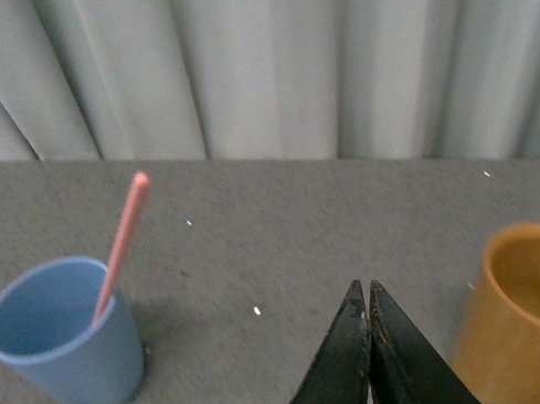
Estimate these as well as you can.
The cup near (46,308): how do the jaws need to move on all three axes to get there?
left: 20.1 centimetres, down: 15.6 centimetres and forward: 14.9 centimetres
